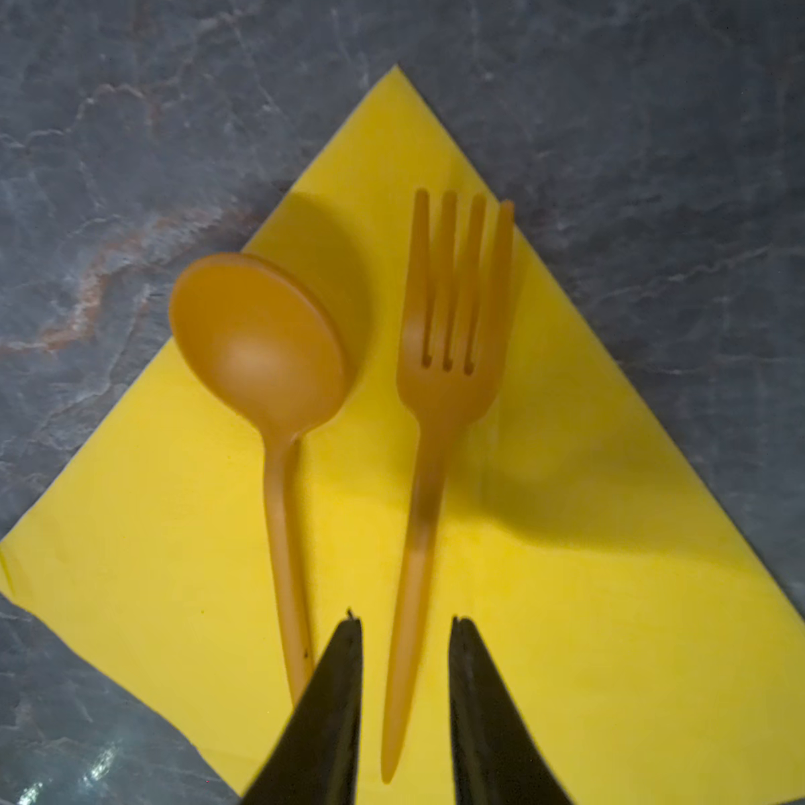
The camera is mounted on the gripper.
Query: Suppose the planner mirrors the frame horizontally. Which side, right or left, holds the spoon near (256, 337)?
Result: right
Query: Which direction should the fork near (457, 303) be nudged, left or right, to bring it sideways toward the spoon near (256, 337) in the picture?
Result: left
